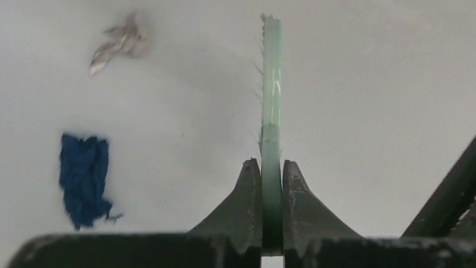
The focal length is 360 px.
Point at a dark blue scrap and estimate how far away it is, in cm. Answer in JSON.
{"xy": [82, 157], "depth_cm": 40.8}
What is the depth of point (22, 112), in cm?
41.9
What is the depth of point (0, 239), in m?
0.44
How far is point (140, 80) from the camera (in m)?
0.41
